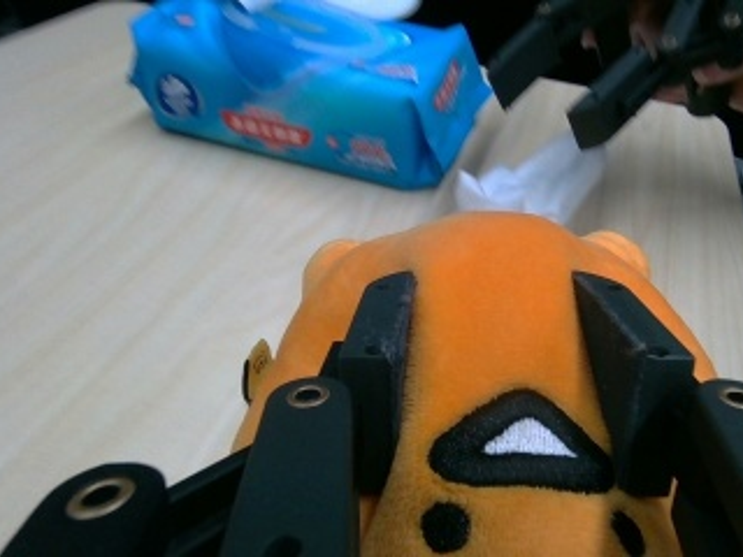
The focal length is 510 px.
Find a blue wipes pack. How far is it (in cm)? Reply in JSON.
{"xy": [340, 91], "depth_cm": 27.8}
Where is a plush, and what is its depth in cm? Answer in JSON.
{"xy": [500, 488], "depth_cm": 7.4}
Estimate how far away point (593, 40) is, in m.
0.262
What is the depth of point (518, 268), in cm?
10.1
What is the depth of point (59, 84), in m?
0.377
